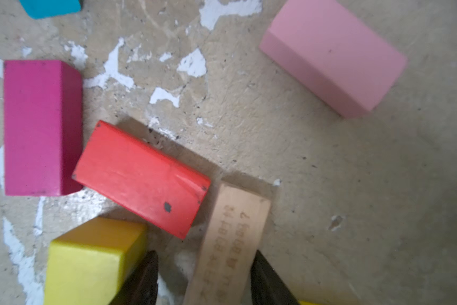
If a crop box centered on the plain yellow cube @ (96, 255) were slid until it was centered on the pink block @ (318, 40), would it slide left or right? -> Right
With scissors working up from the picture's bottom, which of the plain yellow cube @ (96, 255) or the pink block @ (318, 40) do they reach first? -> The plain yellow cube
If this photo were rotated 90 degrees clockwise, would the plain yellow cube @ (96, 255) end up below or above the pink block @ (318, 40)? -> Above
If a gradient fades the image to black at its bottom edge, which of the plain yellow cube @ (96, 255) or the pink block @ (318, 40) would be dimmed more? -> The plain yellow cube
